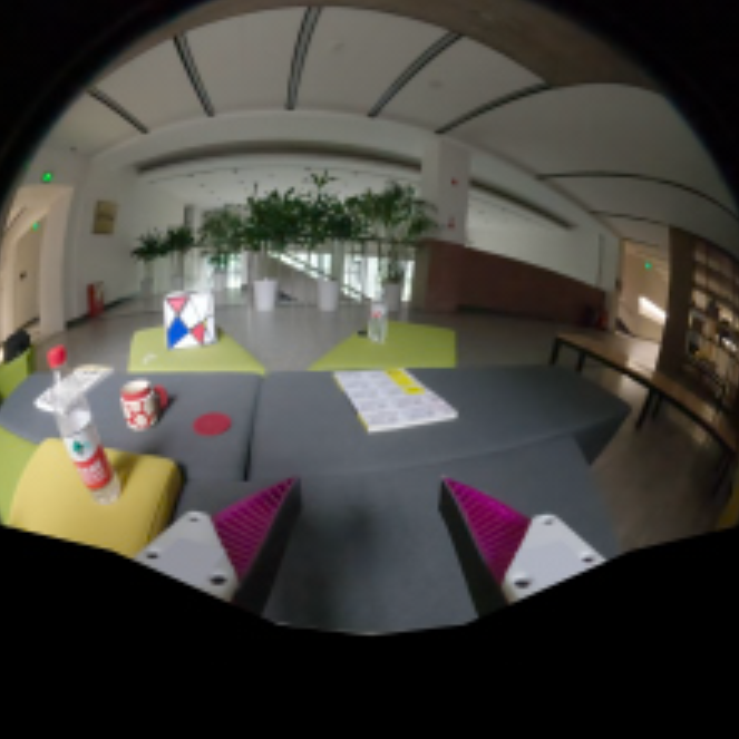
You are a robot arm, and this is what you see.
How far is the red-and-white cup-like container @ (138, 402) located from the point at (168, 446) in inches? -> 4.8 inches
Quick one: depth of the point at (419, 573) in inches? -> 11.9 inches
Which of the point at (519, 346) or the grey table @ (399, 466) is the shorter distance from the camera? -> the grey table @ (399, 466)
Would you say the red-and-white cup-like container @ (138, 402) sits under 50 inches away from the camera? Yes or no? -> yes
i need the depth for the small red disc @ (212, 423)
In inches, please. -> 22.5 inches
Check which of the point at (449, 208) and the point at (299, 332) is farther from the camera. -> the point at (449, 208)
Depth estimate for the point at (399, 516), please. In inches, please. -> 15.8 inches
